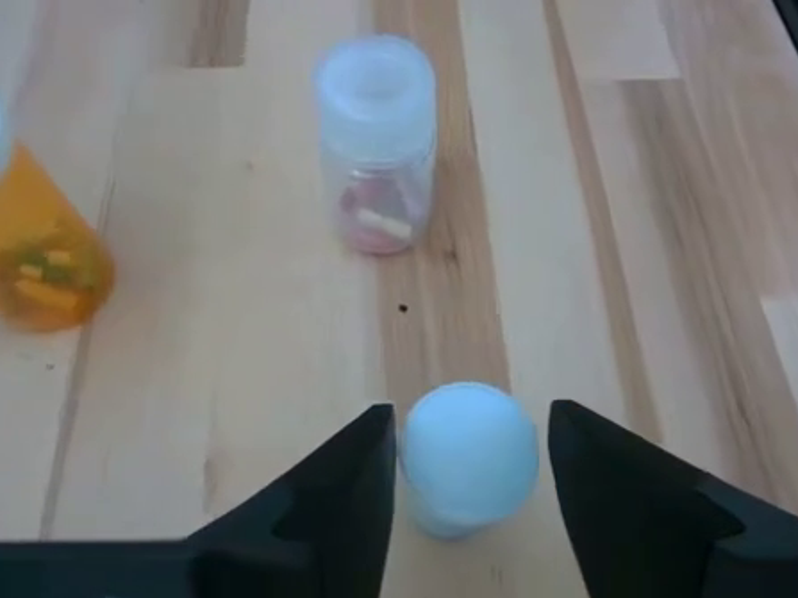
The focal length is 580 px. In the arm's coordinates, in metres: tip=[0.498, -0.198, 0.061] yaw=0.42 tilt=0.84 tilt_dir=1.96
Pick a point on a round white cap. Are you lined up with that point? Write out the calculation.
Round white cap: pixel (468, 452)
Going straight down, the gripper lands at: (469, 428)
Offset right in the picture ≈ -0.002 m
Offset up in the picture ≈ -0.006 m
Picture right, in the arm's axes = (cos(yaw), sin(yaw)) = (cos(0.42), sin(0.42)) = (0.913, 0.408)
Picture up, in the arm's axes = (-sin(yaw), cos(yaw)) = (-0.408, 0.913)
Move = offset right · picture right + offset up · picture up = -0.002 · (0.913, 0.408) + (-0.006) · (-0.408, 0.913) = (0.001, -0.006) m
Target = tip + move = (0.498, -0.198) + (0.001, -0.006) = (0.499, -0.204) m
Distance to move = √(0.001² + (-0.006)²) = 0.006 m
Lined up (within 0.02 m)? 0.006 < 0.02, so yes
